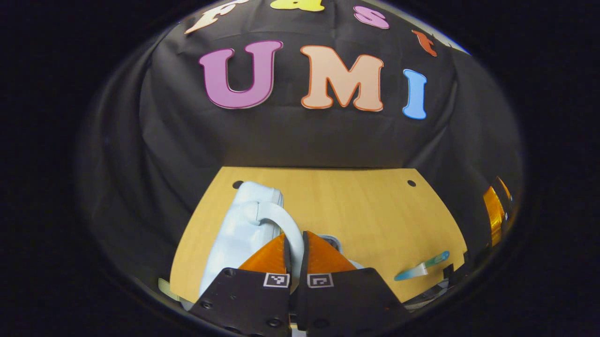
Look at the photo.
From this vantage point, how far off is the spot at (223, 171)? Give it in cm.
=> 66.6 cm.
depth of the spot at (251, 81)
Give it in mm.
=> 428 mm.
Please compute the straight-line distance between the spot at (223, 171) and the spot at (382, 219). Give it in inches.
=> 28.7 in.
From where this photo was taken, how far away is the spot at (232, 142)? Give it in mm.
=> 618 mm.
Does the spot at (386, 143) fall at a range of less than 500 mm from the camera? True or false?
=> False.
